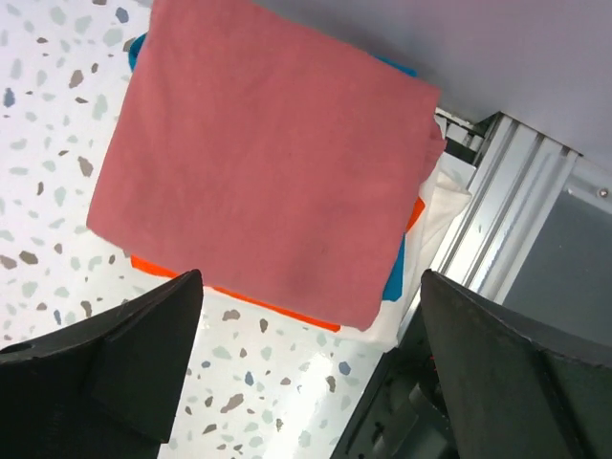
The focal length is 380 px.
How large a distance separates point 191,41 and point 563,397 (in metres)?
0.314

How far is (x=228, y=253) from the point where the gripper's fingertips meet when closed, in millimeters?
162

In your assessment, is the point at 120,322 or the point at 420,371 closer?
the point at 120,322

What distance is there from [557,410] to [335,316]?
241 millimetres

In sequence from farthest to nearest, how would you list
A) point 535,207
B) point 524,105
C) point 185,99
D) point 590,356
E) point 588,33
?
point 535,207, point 524,105, point 185,99, point 588,33, point 590,356

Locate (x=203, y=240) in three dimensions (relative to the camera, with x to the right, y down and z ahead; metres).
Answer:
(-0.087, 0.004, 0.296)

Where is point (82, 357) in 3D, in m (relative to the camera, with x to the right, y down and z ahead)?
(-0.045, 0.024, 0.073)

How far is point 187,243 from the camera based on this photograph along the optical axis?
0.973ft

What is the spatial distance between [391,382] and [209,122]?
0.308 meters

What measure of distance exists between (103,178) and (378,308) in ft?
0.776

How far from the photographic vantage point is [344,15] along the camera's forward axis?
314mm

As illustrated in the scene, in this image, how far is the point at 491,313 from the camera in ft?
0.321

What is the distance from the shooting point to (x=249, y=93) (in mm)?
289

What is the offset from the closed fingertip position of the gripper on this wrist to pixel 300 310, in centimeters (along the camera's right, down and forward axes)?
(-0.9, 4.2, 15.5)

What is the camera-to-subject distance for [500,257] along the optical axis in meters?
0.393

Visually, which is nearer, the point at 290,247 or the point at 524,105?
the point at 290,247

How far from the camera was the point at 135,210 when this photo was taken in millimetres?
290

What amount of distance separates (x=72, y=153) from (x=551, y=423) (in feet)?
1.485

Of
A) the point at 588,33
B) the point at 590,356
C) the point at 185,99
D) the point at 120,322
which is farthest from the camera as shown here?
the point at 185,99

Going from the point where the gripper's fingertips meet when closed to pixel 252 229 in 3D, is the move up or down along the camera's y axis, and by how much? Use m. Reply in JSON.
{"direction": "up", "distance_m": 0.023}

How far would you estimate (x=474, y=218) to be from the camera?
0.390 m

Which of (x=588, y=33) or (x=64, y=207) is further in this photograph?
(x=64, y=207)

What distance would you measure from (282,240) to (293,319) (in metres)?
0.138

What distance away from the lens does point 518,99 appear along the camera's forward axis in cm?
32.7

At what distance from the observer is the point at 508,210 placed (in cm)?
38.9

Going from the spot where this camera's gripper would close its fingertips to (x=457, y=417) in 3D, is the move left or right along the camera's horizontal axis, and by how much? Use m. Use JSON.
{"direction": "right", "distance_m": 0.044}

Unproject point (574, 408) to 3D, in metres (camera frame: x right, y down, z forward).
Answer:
(0.043, 0.029, 0.062)
